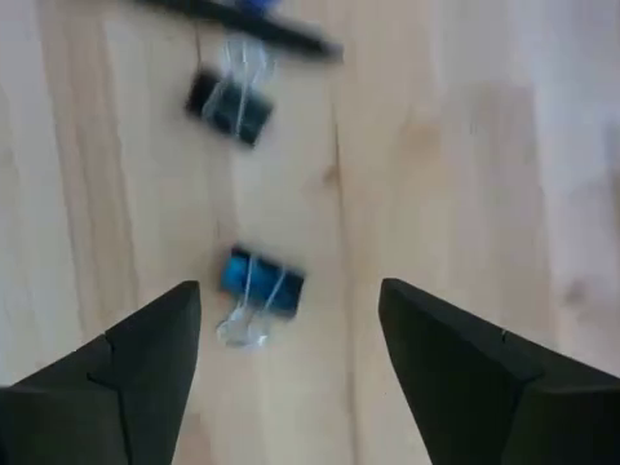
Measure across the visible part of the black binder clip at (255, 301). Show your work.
Physical span ≈ 3.9 cm
Edges: (237, 346), (272, 261)
Span in the image = sqrt((272 - 237)^2 + (346 - 261)^2) = 92 px
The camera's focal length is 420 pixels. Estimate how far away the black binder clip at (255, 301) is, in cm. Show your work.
Distance from the camera = focal length * physical span / span in the image = 420 * 3.9 / 92 = 17.8 cm
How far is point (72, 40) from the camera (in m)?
0.172
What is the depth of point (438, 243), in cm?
17.9
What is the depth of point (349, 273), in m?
0.178
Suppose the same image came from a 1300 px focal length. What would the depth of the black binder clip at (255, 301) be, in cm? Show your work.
Distance from the camera = focal length * physical span / span in the image = 1300 * 3.9 / 92 = 55.1 cm
